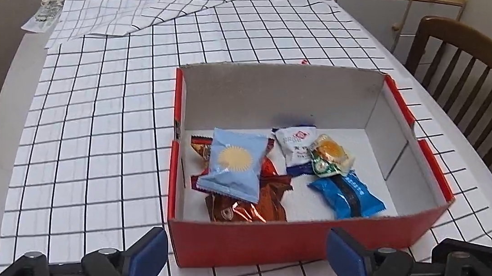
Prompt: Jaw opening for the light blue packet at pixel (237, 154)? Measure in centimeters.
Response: 5.3 centimetres

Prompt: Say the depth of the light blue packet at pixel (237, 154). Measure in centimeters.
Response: 35.7 centimetres

